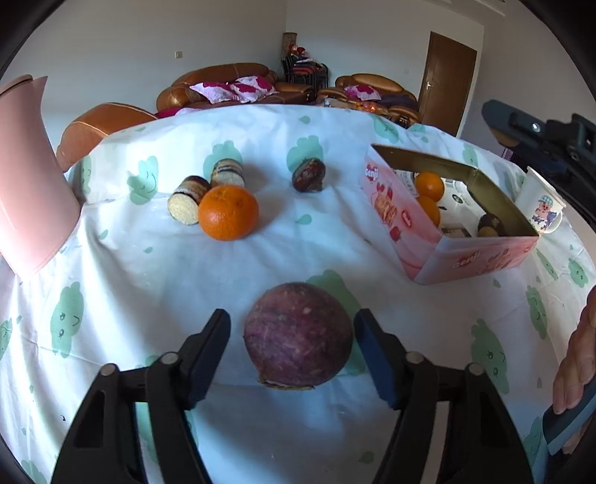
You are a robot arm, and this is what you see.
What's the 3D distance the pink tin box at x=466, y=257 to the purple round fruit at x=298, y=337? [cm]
about 14.4 cm
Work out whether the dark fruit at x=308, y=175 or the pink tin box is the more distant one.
the dark fruit
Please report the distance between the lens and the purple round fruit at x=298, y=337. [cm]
about 8.7 cm
